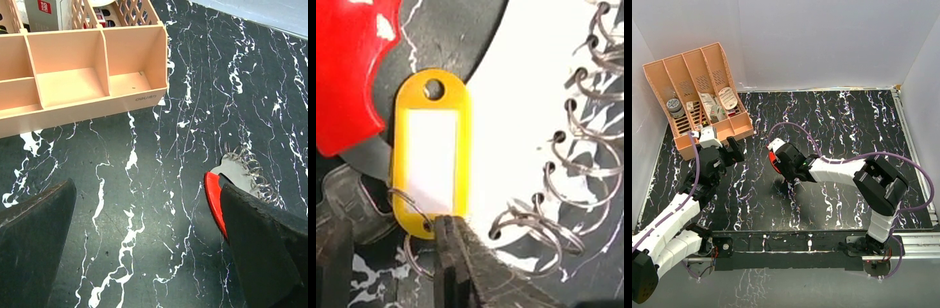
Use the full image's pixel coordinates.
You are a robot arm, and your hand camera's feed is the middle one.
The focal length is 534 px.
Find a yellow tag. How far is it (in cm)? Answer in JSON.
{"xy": [428, 153], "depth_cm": 15.2}
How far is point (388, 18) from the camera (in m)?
0.142
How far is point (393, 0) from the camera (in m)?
0.142
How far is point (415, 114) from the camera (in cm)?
15.0
